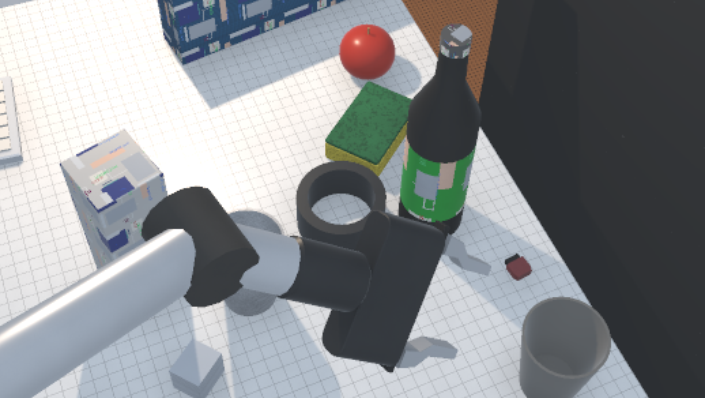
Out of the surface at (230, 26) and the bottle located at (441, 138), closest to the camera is the bottle located at (441, 138).
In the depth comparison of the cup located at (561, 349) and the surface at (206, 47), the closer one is the cup located at (561, 349).
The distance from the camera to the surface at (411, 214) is 110.5 centimeters.
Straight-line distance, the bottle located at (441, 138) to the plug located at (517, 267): 20.9 centimeters.
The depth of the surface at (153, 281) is 64.6 centimeters.
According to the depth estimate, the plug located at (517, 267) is 109.9 centimeters from the camera.
